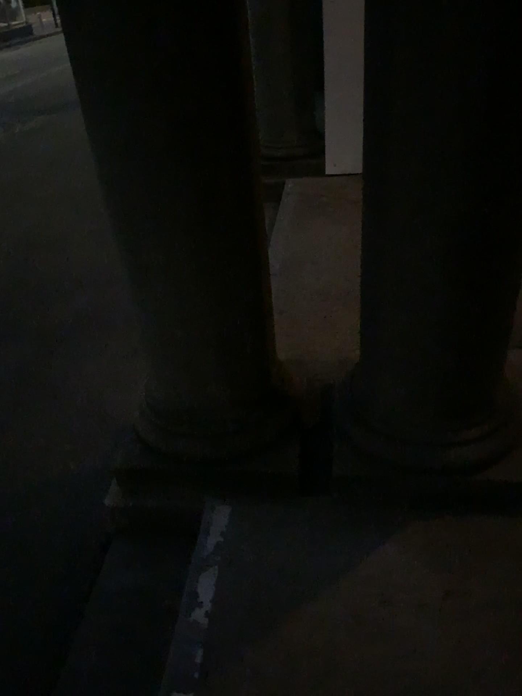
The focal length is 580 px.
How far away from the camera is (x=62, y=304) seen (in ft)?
11.1

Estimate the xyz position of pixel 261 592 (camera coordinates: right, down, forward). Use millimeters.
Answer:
(3, 657, 1500)

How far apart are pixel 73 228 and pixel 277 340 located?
2.65m

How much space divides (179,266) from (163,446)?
2.03 feet

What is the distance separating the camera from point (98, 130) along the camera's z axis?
1.33m

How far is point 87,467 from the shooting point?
220 centimetres

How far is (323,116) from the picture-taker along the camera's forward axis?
4.08 m

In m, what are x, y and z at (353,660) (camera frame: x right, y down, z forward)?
(0.22, 0.74, 1.34)

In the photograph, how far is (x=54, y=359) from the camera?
289 centimetres

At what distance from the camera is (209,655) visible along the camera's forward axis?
1384 millimetres

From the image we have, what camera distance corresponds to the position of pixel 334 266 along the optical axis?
9.65 feet

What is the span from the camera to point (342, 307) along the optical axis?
2596 mm

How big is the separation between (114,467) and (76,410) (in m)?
0.67

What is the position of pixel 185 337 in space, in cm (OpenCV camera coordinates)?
(-20, -1, 156)

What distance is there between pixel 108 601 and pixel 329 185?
2977mm

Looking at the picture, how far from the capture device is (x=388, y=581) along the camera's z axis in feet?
4.88
